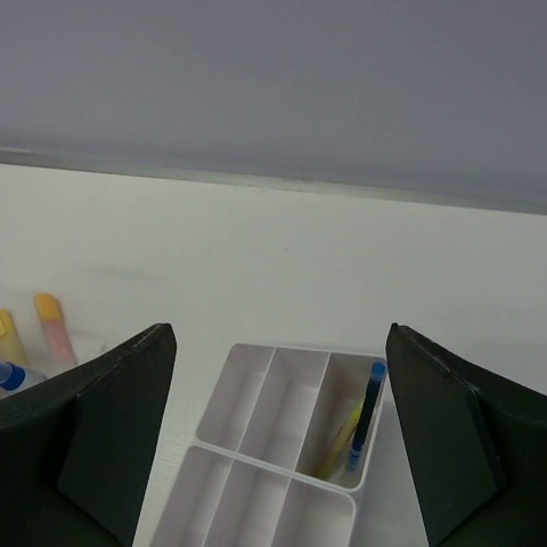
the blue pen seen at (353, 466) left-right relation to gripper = Right.
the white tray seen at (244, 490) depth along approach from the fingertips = 28 mm.
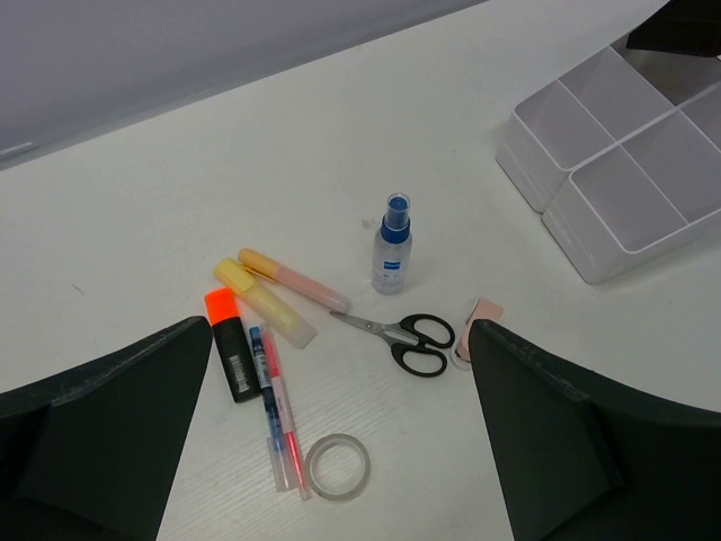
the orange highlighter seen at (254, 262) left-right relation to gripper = Left.
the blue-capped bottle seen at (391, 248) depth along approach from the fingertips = 159 mm.
